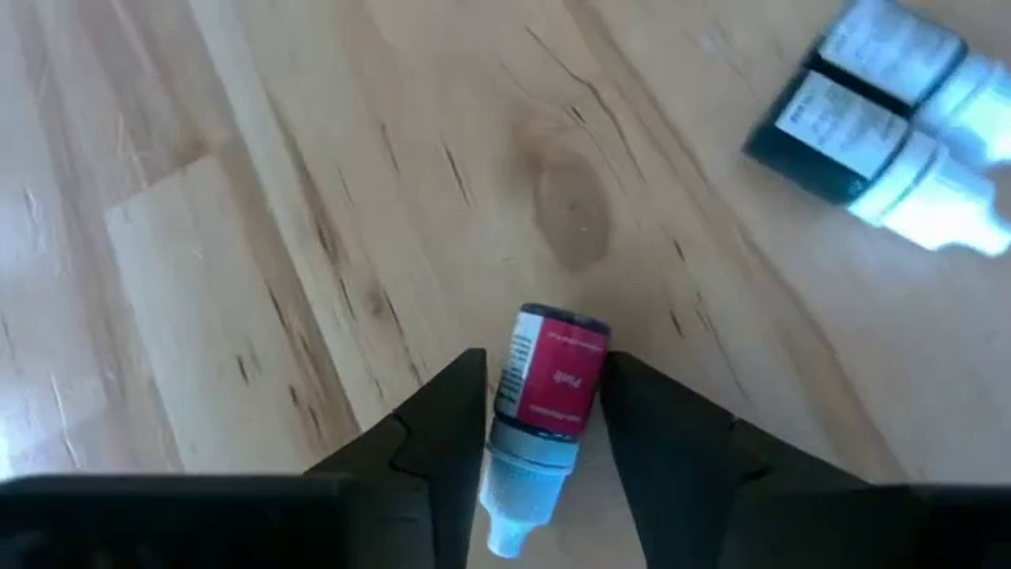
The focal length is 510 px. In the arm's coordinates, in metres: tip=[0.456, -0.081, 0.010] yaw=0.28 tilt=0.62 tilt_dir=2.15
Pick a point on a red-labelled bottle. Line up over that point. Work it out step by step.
Red-labelled bottle: pixel (544, 414)
Spot straight below the gripper: (556, 378)
Gap right in the image ≈ 0.000 m
Gap up in the image ≈ -0.008 m
Image right, in the arm's axes = (cos(yaw), sin(yaw)) = (cos(0.28), sin(0.28)) = (0.961, 0.276)
Image up, in the arm's axes = (-sin(yaw), cos(yaw)) = (-0.276, 0.961)
Move = gap right * image right + gap up * image up = 0.000 * (0.961, 0.276) + (-0.008) * (-0.276, 0.961) = (0.002, -0.008) m
Goal = tip + move = (0.456, -0.081) + (0.002, -0.008) = (0.458, -0.089) m
Length of the move = sqrt(0.002^2 + (-0.008)^2) = 0.008 m
Already lined up (within 0.02 m)? 0.008 < 0.02, so yes
